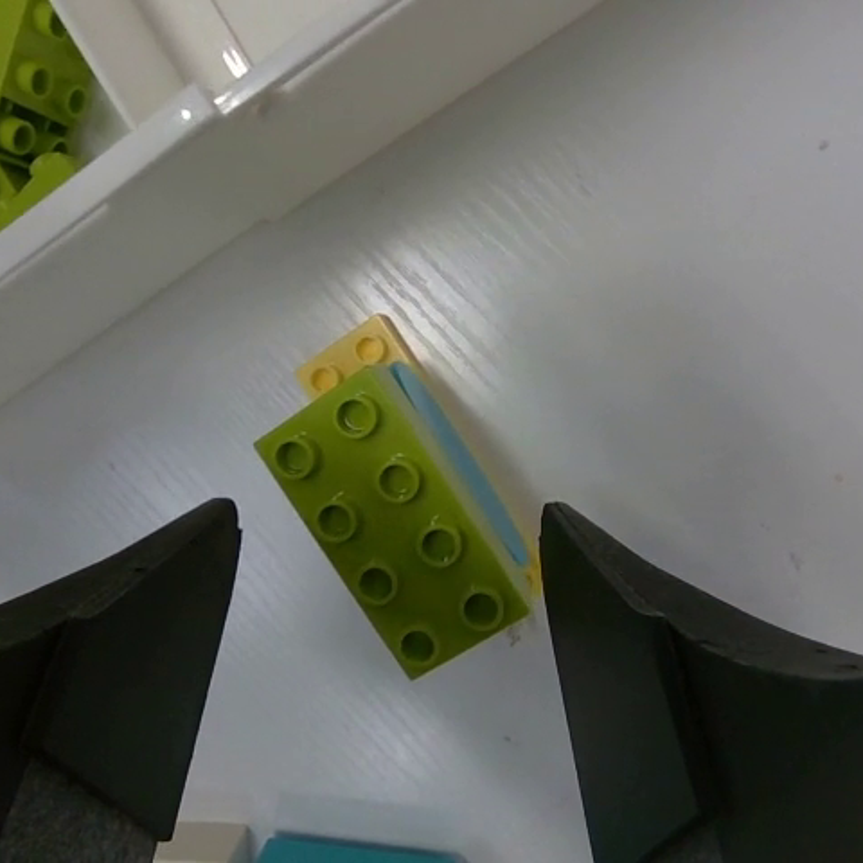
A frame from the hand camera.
> Quick question, how long is the lime brick at (355,459)? Round it. Tell me briefly.
The longest measurement of the lime brick at (355,459) is around 6 centimetres.
> Not the length, the width: how wide is the lime brick at (355,459)? Round it. Tell me briefly.
For the lime brick at (355,459), the width is 3 centimetres.
